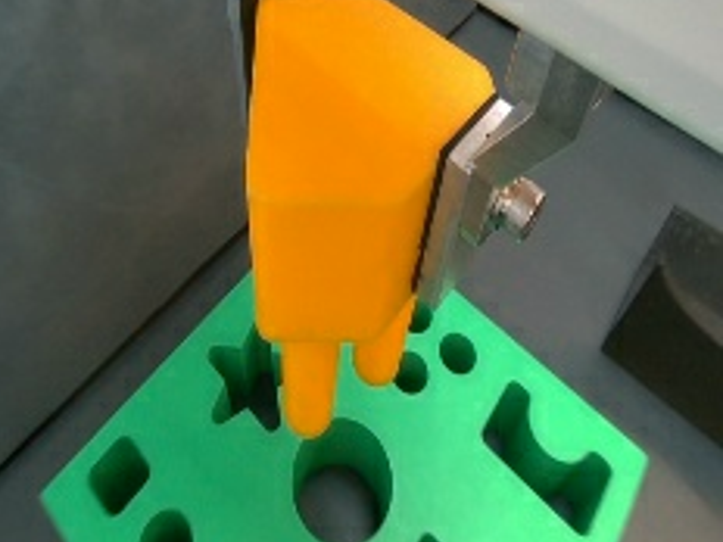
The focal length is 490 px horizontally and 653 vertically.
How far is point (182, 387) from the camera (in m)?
0.277
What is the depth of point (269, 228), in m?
0.106
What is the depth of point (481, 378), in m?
0.281
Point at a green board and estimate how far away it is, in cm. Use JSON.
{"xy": [503, 499], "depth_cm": 24.9}
